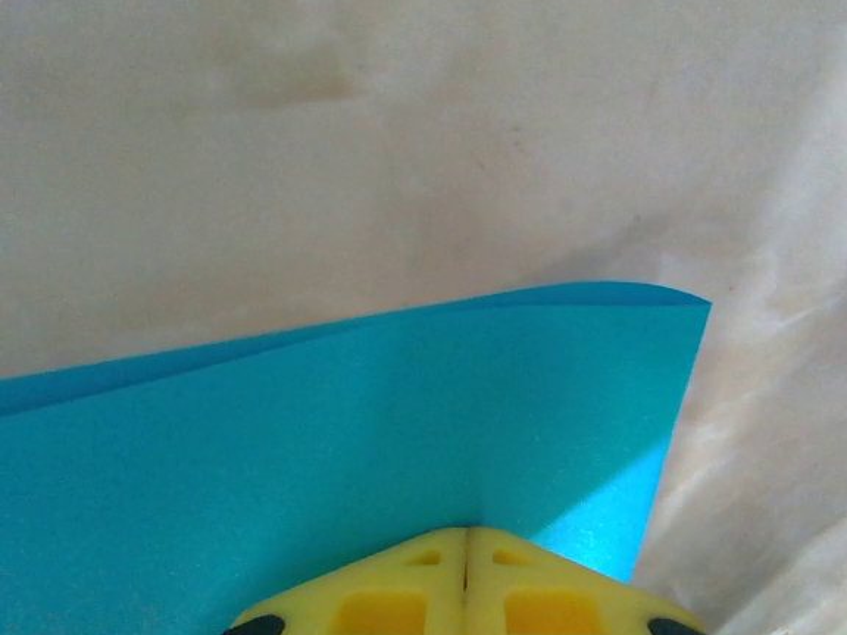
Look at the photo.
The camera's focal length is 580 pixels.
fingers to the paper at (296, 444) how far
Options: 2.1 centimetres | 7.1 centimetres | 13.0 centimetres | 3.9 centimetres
3.9 centimetres

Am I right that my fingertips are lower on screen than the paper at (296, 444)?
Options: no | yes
yes

